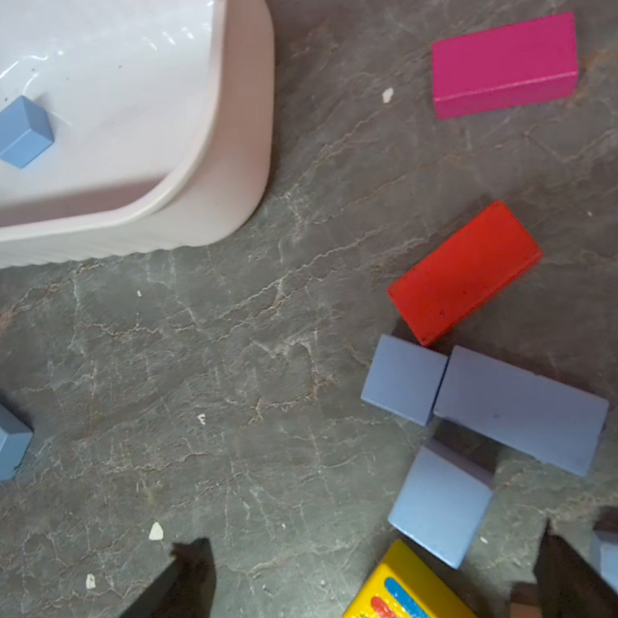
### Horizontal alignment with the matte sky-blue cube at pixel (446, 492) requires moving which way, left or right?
Right, I think.

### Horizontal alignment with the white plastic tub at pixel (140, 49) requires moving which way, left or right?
Left, I think.

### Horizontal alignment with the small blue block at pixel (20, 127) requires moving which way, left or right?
Left, I think.

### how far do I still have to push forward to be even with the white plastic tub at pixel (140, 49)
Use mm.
240 mm ahead.

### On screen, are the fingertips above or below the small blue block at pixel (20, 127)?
In the image, the fingertips are below the small blue block at pixel (20, 127).

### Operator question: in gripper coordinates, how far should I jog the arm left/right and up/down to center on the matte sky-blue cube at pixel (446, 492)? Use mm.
Move the gripper 27 mm right and 31 mm down.

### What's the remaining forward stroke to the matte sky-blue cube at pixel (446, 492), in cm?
About 5.0 cm.

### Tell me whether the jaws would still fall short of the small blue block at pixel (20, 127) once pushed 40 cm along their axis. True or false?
False.

